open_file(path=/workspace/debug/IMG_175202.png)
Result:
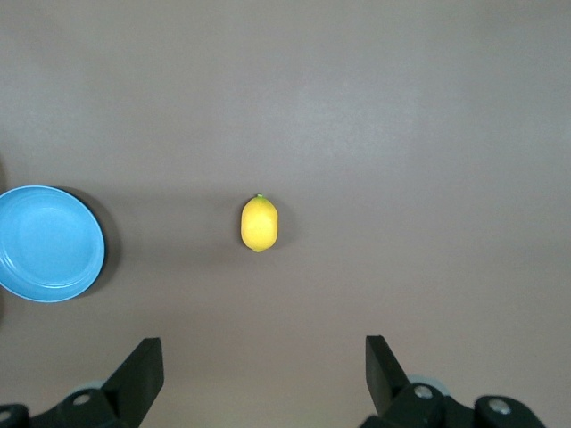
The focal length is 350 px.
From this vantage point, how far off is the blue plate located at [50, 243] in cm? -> 58.3 centimetres
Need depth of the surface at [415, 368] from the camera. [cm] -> 64.9 centimetres
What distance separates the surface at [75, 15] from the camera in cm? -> 52.7 centimetres
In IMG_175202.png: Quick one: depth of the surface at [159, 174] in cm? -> 57.2 centimetres
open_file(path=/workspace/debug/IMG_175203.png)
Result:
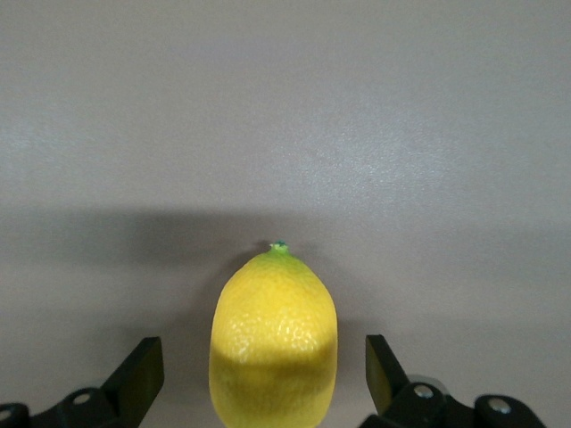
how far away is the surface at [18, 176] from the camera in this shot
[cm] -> 18.6 centimetres
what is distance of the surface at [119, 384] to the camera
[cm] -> 11.3 centimetres
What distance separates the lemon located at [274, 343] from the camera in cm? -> 13.1 centimetres
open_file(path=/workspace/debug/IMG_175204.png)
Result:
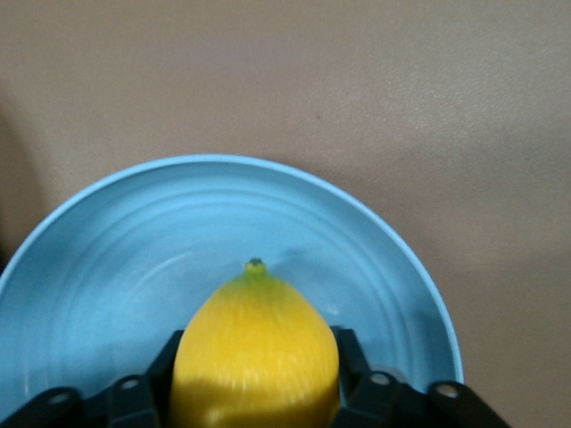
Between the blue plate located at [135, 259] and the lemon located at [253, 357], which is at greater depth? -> the blue plate
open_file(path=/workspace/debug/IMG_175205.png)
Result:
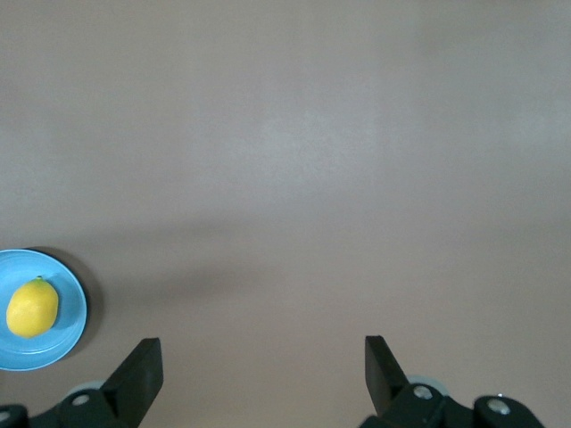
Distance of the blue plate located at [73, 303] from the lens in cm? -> 56.6 centimetres
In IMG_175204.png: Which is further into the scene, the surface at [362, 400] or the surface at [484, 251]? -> the surface at [484, 251]
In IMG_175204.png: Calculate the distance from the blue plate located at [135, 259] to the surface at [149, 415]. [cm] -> 8.2 centimetres
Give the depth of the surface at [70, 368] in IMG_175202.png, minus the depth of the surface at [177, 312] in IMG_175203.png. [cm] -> 43.8 centimetres
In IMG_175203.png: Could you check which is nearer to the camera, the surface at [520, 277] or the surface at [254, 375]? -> the surface at [254, 375]
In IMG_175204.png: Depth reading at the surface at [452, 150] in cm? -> 15.2 centimetres
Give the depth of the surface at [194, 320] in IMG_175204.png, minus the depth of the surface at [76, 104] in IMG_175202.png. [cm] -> -42.8 centimetres
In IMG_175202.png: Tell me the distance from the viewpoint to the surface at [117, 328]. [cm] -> 61.7 centimetres
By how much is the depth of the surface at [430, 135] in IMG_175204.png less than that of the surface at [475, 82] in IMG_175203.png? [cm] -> 3.2 centimetres
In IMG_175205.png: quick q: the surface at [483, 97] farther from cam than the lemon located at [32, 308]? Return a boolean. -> true
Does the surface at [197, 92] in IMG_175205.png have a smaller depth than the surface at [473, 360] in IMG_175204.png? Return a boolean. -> false
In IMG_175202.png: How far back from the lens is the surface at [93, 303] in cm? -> 60.8 centimetres
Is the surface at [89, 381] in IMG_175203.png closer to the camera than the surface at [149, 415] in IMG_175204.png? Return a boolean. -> false
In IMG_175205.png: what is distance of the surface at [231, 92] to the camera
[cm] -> 56.7 centimetres
